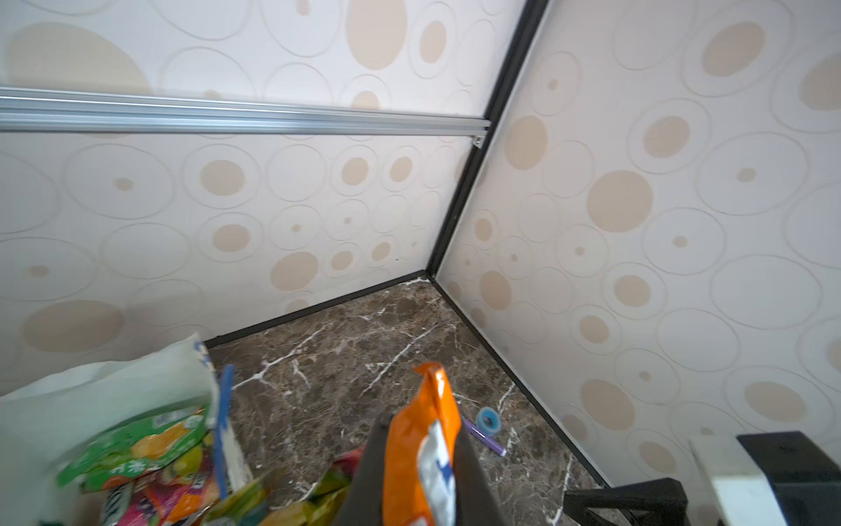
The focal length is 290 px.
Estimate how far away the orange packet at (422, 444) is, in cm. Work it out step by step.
Real span ≈ 1.6 cm
Edge pixels: (386, 442), (454, 446)
Apparent span = √((454 − 386)² + (446 − 442)²) = 68 px
Depth = focal length × real span / apparent span = 290 × 1.6 / 68 = 6.8 cm
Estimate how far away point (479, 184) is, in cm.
76.4
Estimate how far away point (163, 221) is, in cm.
43.8
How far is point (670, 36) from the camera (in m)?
0.437
